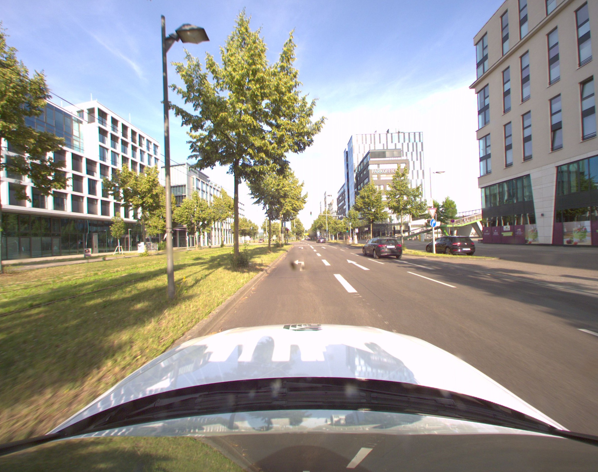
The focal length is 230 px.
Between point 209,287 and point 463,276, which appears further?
point 463,276

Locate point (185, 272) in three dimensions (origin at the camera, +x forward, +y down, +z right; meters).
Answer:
(10.31, 1.62, -5.08)

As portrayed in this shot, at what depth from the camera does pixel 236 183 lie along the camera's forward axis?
34.9 feet

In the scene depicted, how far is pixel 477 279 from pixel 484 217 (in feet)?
86.0

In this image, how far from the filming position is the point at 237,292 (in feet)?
18.9

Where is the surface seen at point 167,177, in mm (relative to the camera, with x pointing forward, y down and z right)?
(5339, -1339, -3029)

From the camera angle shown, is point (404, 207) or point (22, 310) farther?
point (404, 207)

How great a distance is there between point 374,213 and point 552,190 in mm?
15709

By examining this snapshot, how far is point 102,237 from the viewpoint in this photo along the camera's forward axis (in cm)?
4578

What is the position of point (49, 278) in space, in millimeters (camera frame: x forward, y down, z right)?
(9709, 1765, -10445)

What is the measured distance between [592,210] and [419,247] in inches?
554

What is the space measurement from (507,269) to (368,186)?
21.1 metres

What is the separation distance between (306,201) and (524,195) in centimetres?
2290

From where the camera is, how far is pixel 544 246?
2038 centimetres

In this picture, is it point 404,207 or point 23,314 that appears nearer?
point 23,314

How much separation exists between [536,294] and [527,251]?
16.6 m

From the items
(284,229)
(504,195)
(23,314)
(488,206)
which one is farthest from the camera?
(284,229)

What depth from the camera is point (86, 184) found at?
4035cm

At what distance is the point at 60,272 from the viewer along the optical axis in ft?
38.6

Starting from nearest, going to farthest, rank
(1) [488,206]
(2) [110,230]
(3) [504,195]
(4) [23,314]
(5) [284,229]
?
(4) [23,314] → (3) [504,195] → (1) [488,206] → (2) [110,230] → (5) [284,229]

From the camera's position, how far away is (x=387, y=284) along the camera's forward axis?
7191 mm

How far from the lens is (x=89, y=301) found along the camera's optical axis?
224 inches

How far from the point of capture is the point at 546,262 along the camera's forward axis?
39.7ft
